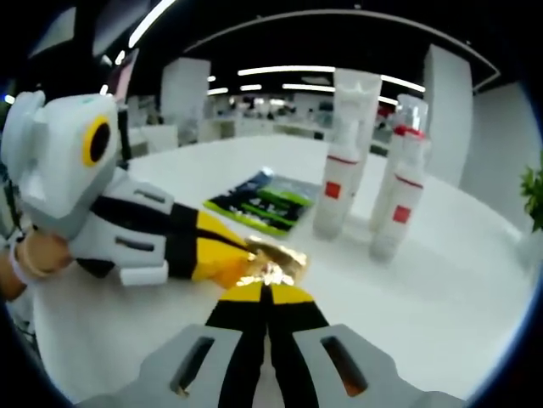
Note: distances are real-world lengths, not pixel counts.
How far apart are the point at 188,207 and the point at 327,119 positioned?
536.8cm

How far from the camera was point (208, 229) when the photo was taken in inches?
5.19

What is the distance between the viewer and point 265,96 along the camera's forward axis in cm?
460.0

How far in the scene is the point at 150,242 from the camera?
0.312ft

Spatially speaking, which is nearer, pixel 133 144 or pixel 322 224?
pixel 322 224

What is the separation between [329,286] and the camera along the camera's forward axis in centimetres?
13.4

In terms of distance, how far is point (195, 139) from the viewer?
3.41m

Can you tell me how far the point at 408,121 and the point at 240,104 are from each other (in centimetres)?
508.7

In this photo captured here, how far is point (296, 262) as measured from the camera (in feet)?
0.48

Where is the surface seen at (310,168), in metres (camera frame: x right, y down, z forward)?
(0.101, -0.084, 0.430)

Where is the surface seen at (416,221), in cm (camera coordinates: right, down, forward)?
(25.8, 3.2, 23.7)

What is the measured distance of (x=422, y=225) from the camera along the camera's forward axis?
0.23 meters

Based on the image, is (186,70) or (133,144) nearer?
(133,144)

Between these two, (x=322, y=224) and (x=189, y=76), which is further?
(x=189, y=76)

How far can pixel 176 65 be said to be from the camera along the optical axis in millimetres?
2952

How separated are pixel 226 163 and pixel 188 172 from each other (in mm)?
98

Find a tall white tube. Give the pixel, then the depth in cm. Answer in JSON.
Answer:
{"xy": [357, 99], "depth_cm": 16.3}

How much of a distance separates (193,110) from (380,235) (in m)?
4.67
